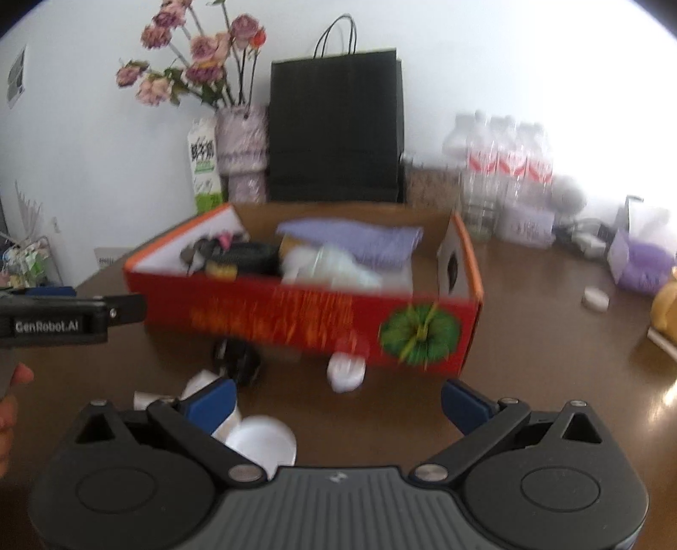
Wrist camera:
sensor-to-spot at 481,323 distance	29 centimeters
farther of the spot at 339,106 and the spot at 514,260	The spot at 339,106
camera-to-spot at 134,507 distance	3 centimeters
